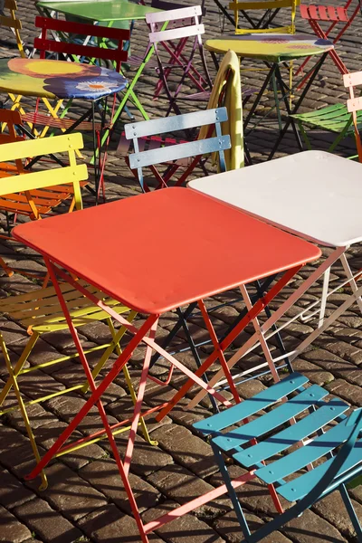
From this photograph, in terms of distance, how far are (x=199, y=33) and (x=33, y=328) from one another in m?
4.91

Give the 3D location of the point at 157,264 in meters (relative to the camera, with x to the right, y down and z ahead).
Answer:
(-0.10, -0.03, 3.69)

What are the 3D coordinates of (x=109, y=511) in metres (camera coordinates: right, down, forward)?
(-0.32, 1.08, 3.98)

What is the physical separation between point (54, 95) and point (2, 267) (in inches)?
52.5

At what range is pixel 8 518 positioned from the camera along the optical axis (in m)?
3.92

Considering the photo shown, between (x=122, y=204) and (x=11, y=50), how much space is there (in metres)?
8.38

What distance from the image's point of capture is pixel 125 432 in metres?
4.52

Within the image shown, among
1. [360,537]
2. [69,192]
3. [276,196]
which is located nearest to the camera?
[360,537]

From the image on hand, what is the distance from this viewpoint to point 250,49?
8.02 m

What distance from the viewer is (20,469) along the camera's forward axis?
4.25 m

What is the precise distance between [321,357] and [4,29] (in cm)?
980

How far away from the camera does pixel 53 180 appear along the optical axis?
4613 mm

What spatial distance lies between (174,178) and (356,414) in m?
5.36

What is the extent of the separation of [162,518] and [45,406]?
1.30 m

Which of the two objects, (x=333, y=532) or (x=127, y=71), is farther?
(x=127, y=71)

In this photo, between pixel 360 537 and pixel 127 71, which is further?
pixel 127 71

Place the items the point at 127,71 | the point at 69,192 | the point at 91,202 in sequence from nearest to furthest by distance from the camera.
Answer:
the point at 69,192, the point at 91,202, the point at 127,71

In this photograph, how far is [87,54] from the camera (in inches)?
294

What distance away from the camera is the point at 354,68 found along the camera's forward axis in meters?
11.4

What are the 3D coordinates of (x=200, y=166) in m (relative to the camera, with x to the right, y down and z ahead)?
(0.16, -0.88, 7.42)

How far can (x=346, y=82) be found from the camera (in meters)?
5.79

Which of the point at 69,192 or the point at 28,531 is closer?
the point at 28,531

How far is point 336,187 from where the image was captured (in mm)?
4609
